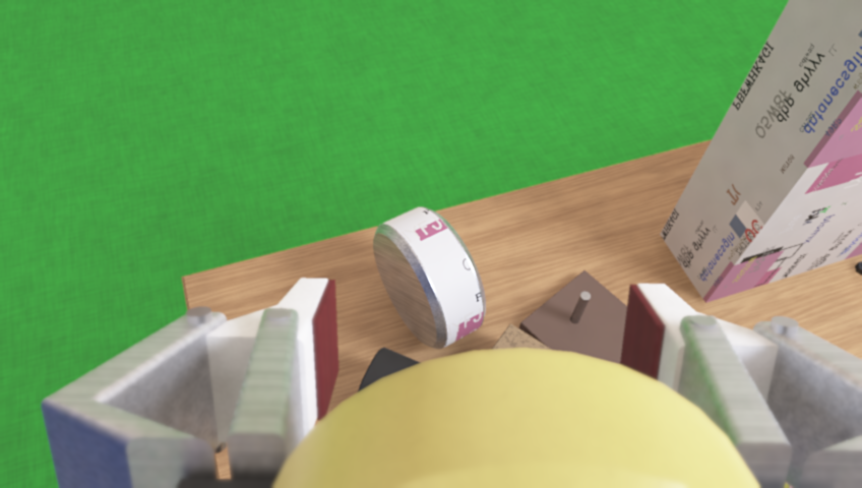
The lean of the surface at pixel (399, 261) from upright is 0 deg.
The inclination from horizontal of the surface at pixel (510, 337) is 0 deg.
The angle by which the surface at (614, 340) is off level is 0 deg.
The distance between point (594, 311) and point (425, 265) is 5 in.
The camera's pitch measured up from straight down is 35 deg.
